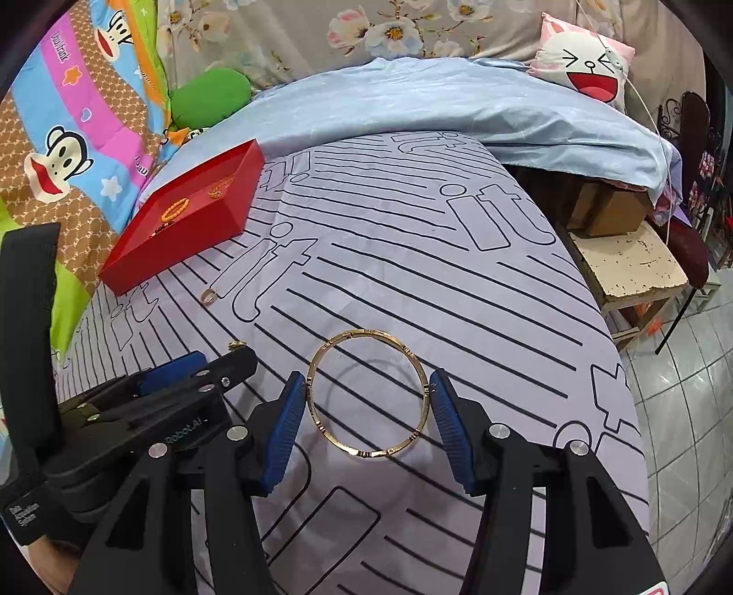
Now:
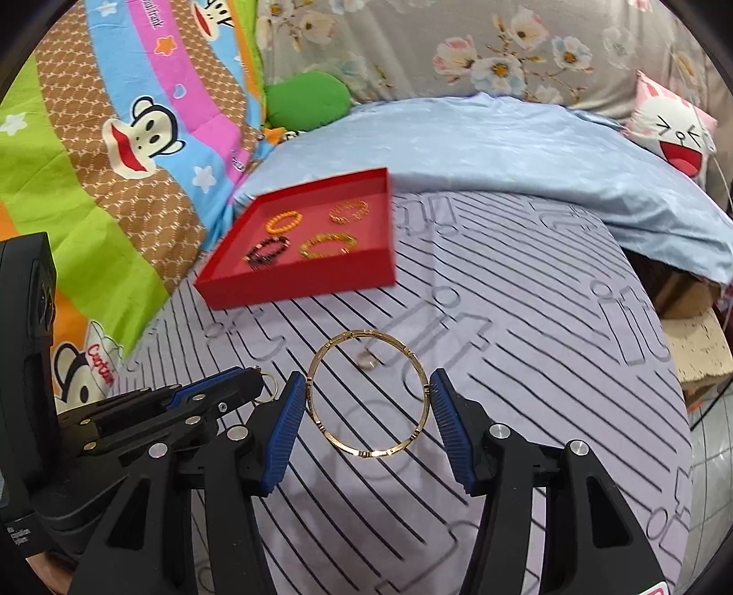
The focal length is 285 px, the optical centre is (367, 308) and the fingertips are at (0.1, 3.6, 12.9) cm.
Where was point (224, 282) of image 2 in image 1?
[118, 267]
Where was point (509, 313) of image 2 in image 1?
[336, 229]
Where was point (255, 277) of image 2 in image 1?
[136, 255]
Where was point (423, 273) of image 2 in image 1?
[268, 216]
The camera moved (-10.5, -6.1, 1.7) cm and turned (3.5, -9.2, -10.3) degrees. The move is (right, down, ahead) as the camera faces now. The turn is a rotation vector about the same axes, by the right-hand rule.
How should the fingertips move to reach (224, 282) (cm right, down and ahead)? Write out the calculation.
In image 1: (118, 267)
Lens distortion: too large to triangulate
Estimated depth ≈ 29.5 cm
Right of the camera ≈ -16.4 cm
Down from the camera ≈ -2.9 cm
From the fingertips = (right, down, depth) - fingertips = (-16.4, -2.9, 29.5) - (0.1, 3.6, 12.9) = (-16.5, -6.5, 16.6) cm
Between the fingers? no
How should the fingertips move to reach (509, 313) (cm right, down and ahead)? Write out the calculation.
In image 1: (336, 229)
Lens distortion: too large to triangulate
Estimated depth ≈ 23.7 cm
Right of the camera ≈ 12.9 cm
Down from the camera ≈ 0.5 cm
From the fingertips = (right, down, depth) - fingertips = (12.9, 0.5, 23.7) - (0.1, 3.6, 12.9) = (12.8, -3.1, 10.8) cm
Between the fingers? no
